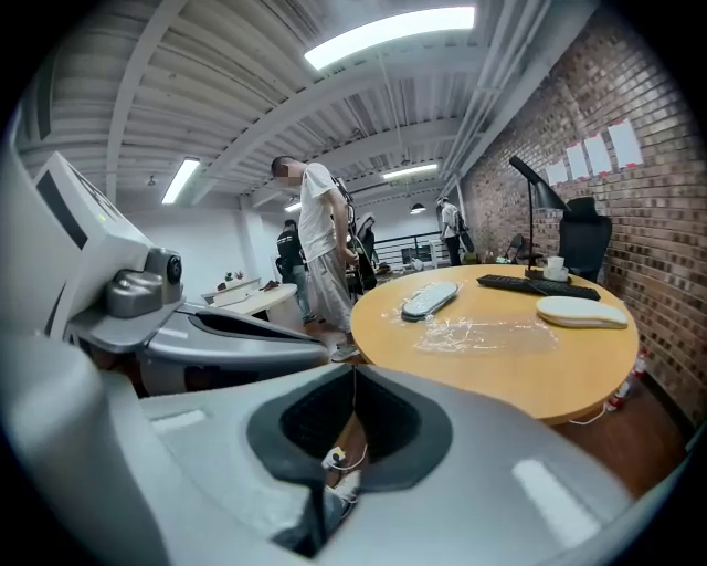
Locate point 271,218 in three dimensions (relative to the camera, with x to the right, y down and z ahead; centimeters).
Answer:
(-260.9, -202.6, 468.5)

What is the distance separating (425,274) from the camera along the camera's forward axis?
0.925m

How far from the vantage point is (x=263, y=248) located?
430.3cm

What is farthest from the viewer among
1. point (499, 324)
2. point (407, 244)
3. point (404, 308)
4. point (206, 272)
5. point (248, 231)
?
point (407, 244)

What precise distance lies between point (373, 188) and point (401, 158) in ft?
4.319

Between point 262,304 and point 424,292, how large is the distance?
36.41 inches

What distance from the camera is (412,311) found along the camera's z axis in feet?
1.482

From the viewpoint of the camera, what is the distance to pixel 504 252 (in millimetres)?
2377

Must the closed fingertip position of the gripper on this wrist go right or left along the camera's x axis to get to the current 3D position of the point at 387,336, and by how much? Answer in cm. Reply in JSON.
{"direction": "right", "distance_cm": 8.6}

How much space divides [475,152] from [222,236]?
5.933m

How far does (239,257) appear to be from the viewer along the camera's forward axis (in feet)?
12.594

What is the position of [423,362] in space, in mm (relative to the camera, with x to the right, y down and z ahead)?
(128, 147, 284)

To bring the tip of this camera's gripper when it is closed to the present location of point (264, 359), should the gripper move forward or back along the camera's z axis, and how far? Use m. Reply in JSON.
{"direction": "back", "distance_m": 0.028}

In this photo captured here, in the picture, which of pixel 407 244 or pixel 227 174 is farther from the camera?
pixel 407 244

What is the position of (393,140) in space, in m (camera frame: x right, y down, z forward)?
(0.685, -2.538, 2.407)

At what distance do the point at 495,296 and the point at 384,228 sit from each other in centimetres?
496.1

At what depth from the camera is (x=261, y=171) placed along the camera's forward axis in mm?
2960

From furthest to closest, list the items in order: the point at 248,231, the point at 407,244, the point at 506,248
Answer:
1. the point at 407,244
2. the point at 248,231
3. the point at 506,248

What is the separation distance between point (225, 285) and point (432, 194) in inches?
229.45

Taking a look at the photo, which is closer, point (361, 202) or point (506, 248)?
point (506, 248)

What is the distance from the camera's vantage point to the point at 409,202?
15.593 ft

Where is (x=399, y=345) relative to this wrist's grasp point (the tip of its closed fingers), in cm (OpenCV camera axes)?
(10.5, 8.5, 24.6)

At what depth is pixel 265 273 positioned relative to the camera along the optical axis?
4.337 metres

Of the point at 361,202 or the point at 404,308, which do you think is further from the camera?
the point at 361,202

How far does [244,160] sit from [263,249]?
239.9 cm

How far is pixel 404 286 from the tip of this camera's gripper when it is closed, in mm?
724

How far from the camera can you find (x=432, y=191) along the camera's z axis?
446.4cm
